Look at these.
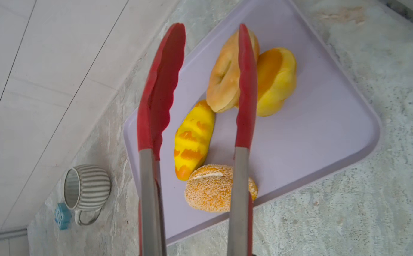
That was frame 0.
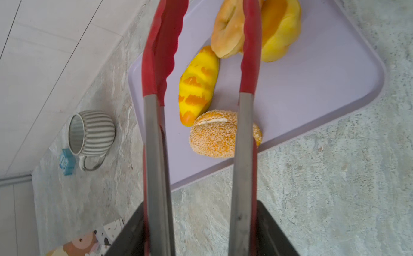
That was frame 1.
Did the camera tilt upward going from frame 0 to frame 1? No
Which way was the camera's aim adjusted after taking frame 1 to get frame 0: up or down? Up
